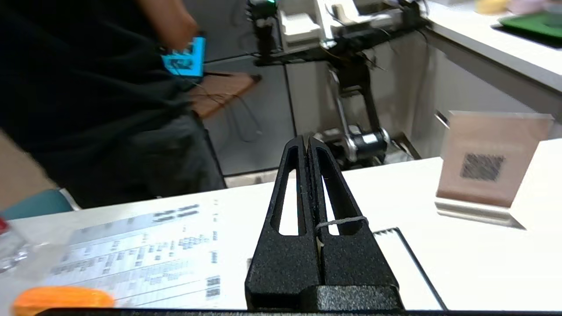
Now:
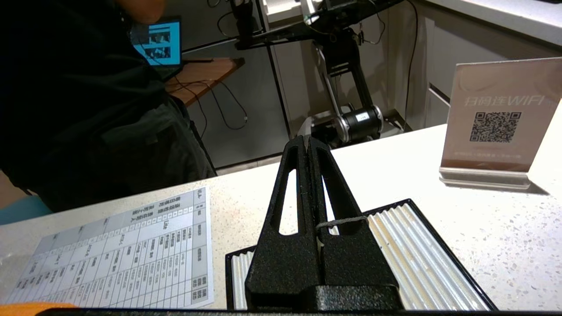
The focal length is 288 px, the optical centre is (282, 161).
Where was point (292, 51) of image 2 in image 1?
[307, 70]
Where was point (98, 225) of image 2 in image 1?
[123, 224]
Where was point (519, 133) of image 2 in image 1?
[502, 174]
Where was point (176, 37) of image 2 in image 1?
[199, 51]
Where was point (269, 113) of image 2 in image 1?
[280, 127]
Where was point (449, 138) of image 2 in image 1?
[444, 172]
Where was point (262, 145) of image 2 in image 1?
[270, 157]
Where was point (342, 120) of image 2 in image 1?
[350, 140]
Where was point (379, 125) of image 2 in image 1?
[385, 147]
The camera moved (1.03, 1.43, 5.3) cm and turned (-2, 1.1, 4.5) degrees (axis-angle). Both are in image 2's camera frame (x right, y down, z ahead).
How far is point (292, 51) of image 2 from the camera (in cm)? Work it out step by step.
Match in image 1: (307, 70)
Lens distortion: small
Without the rotation = (307, 70) rotated by (2, -1.1, -4.5) degrees = (294, 57)
Disparity in y = 57 − 51 = 6 px, too small to triangulate
Depth ≈ 156.5 cm
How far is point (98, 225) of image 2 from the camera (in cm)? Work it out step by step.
Match in image 1: (123, 224)
Lens distortion: small
Without the rotation = (123, 224) rotated by (2, -1.1, -4.5) degrees = (122, 227)
Disparity in x = 122 − 98 = 24 px
Pixels from centre = 122 − 282 = -160 px
Depth = (focal length × move right − pixels from centre × move ahead) / disparity = (288 × 1.03 − (-160) × 5.3) / 24 = (296.64 − (-848)) / 24 = 1144.64 / 24 = 47.7 cm
